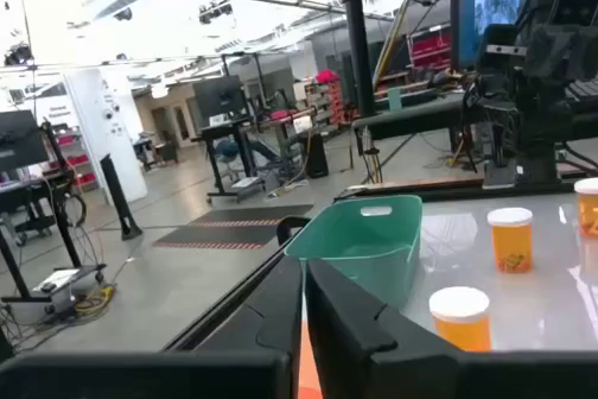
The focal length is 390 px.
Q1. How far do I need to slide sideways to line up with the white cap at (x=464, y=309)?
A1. For the white cap at (x=464, y=309): 0.150 metres to the right.

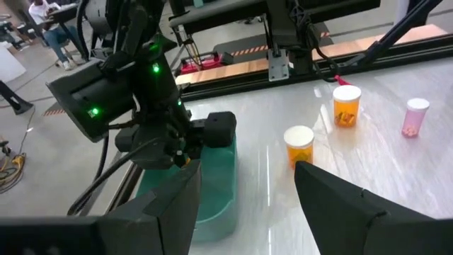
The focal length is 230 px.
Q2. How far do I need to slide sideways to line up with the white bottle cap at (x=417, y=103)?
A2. For the white bottle cap at (x=417, y=103): 0.273 metres to the right.

